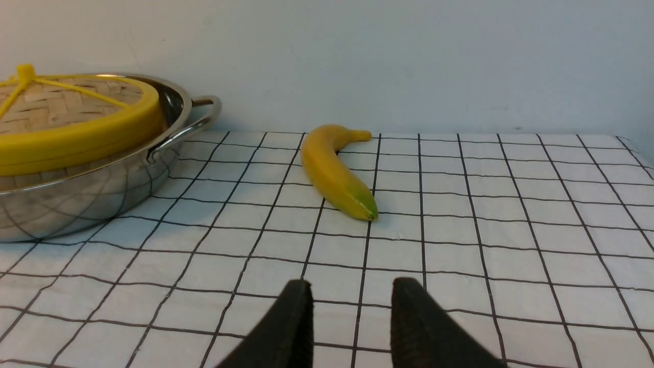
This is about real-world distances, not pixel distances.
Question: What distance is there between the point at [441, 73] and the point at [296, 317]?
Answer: 507mm

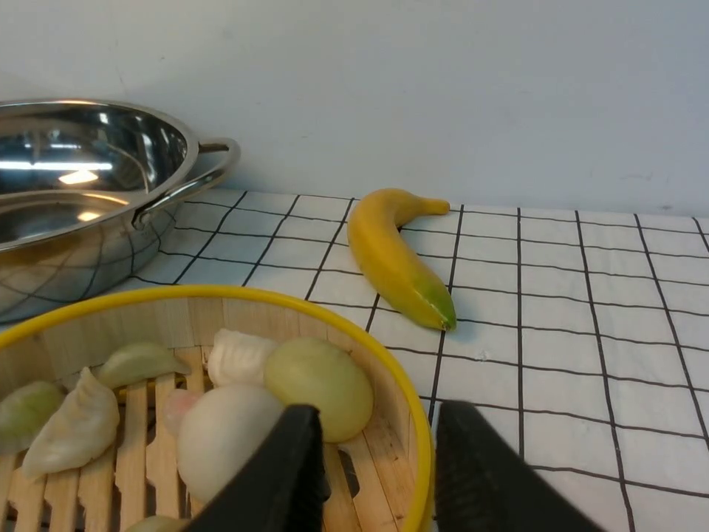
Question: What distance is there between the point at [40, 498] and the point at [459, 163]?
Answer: 416mm

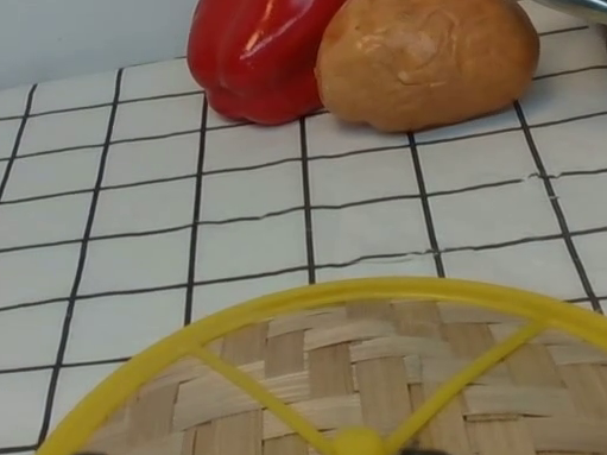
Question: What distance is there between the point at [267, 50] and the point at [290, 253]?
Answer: 104mm

